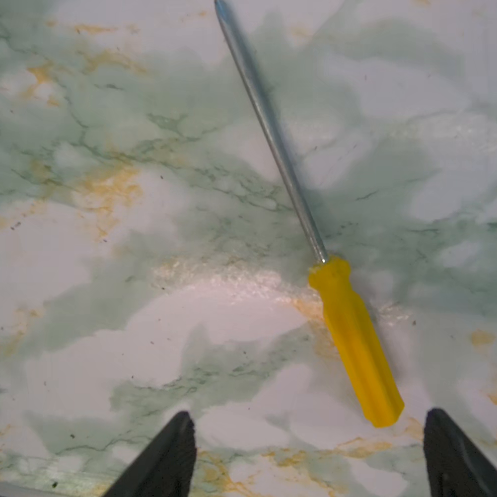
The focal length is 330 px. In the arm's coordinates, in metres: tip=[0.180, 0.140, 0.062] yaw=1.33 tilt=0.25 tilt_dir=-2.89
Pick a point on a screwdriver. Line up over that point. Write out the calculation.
Screwdriver: at (348, 322)
Going straight down, the gripper lands at: (303, 334)
Error right in the picture ≈ 0.018 m
Error up in the picture ≈ 0.014 m
Picture right, in the arm's axes = (cos(yaw), sin(yaw)) = (cos(1.33), sin(1.33)) = (0.238, 0.971)
Picture up, in the arm's axes = (-sin(yaw), cos(yaw)) = (-0.971, 0.238)
Move = error right · picture right + error up · picture up = 0.018 · (0.238, 0.971) + 0.014 · (-0.971, 0.238) = (-0.009, 0.021) m
Goal = tip + move = (0.180, 0.140) + (-0.009, 0.021) = (0.171, 0.161) m
Distance to move = √((-0.009)² + 0.021²) = 0.023 m
Lined up to begin with (within 0.02 m)? 0.023 ≥ 0.02, so no
